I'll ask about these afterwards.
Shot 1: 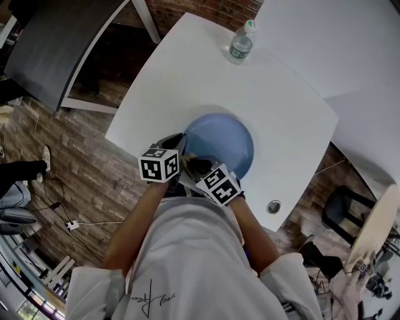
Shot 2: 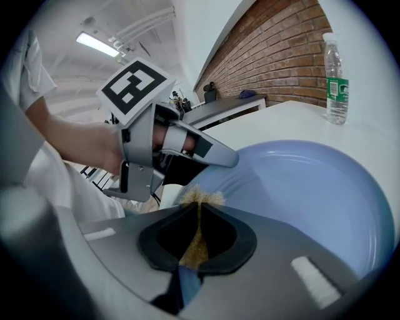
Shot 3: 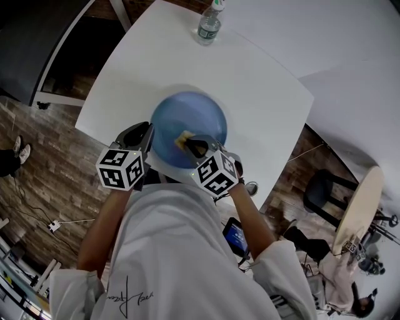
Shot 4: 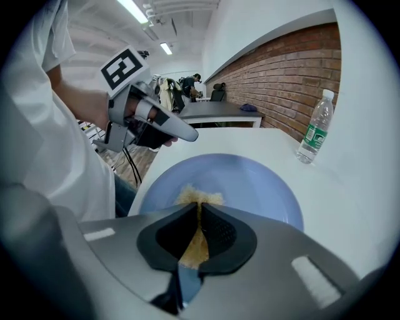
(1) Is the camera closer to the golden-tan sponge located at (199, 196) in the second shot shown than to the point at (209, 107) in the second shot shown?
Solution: Yes
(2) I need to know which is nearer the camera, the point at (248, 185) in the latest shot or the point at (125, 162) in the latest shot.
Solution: Closer: the point at (248, 185) in the latest shot
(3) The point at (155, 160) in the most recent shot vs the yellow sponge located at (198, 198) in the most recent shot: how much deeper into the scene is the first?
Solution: Depth difference is 0.155 m.
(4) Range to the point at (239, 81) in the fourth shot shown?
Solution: About 1.066 m from the camera.
